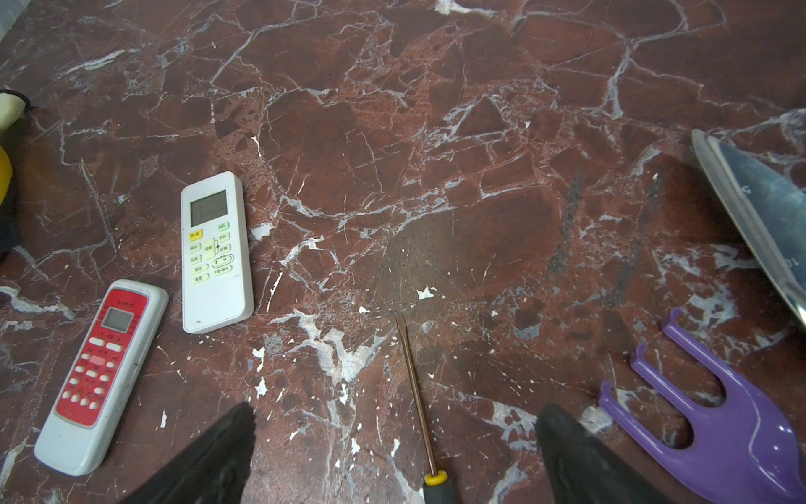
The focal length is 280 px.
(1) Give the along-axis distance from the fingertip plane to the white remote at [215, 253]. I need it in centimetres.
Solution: About 15.5 centimetres.
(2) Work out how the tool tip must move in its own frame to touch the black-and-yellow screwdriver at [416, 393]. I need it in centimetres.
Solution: Right: 1.8 centimetres / down: 7.9 centimetres / forward: 7.1 centimetres.
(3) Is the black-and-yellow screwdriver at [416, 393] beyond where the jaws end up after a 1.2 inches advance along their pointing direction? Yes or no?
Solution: Yes.
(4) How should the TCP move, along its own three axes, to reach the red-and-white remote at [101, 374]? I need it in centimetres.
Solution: Left: 23.0 centimetres / down: 9.5 centimetres / forward: 10.3 centimetres.
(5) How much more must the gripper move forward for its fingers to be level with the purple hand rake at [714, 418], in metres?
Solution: About 0.043 metres.
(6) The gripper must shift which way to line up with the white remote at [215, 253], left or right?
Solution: Left.
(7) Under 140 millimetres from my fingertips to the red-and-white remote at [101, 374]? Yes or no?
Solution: No.
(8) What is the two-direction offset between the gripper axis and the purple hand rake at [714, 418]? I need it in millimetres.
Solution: Right: 188 millimetres / down: 65 millimetres.
